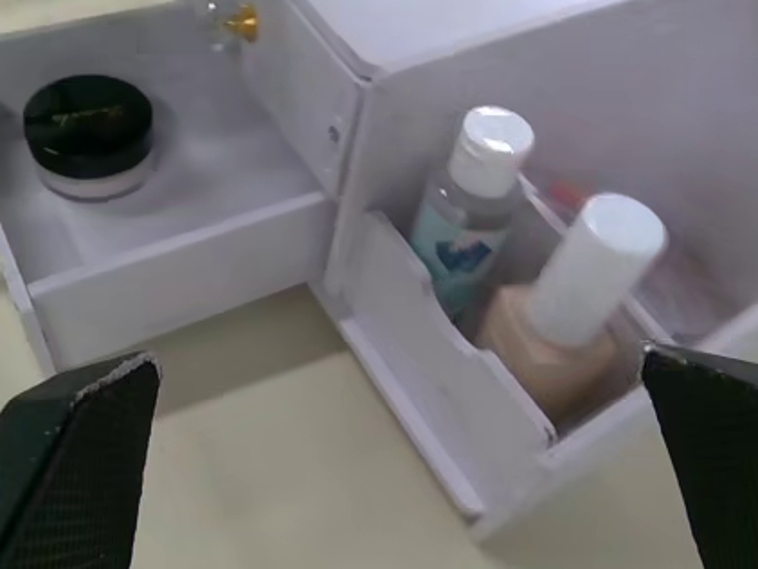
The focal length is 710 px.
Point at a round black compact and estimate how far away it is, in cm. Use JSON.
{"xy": [89, 125], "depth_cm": 29.3}
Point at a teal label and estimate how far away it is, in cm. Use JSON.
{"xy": [456, 254], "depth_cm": 24.6}
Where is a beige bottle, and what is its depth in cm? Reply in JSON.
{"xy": [548, 332], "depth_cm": 22.2}
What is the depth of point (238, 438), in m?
0.264
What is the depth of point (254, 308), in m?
0.301
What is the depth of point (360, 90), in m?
0.225
